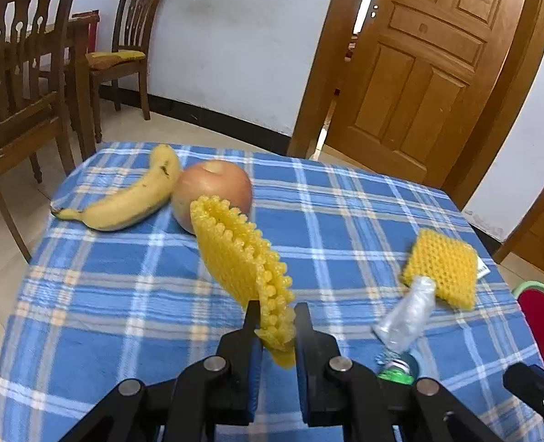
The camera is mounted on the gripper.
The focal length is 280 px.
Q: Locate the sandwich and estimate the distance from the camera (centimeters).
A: no sandwich visible
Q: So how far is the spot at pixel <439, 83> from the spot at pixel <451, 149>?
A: 37.3 centimetres
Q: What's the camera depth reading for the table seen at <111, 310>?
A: 17.5 centimetres
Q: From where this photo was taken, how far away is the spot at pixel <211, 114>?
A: 155.2 centimetres
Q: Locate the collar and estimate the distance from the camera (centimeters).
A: not in view
